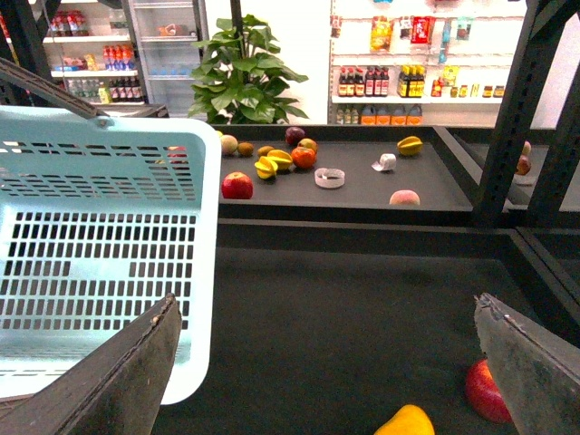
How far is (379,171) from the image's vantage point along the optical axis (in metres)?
1.220

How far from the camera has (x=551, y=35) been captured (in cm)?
61.0

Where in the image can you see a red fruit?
(487, 391)

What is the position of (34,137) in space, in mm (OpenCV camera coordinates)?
(-277, -92, 387)

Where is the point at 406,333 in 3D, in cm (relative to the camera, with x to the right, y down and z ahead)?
(20.5, 19.7, 63.6)

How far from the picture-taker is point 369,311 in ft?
2.237

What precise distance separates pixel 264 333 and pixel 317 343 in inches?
3.75

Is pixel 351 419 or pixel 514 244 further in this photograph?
pixel 514 244

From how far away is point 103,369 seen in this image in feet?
0.229

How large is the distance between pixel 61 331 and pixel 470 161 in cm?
113.4

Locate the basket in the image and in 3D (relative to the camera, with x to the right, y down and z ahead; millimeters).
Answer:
[101,236], at (-288, 22, 545)

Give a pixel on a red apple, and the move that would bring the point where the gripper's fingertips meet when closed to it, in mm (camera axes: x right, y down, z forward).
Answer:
(237, 186), offset (-157, -124, 924)

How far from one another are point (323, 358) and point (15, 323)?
455mm

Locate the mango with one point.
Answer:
(408, 422)

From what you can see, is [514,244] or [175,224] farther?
[514,244]

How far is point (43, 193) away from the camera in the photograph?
1.662ft

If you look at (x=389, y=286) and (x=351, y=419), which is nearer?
(x=351, y=419)

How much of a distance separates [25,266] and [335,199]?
30.10 inches

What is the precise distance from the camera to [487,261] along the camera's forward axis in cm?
79.4

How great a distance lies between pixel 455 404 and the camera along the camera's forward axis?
20.43 inches

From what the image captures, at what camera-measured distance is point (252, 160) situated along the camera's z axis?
4.428 feet
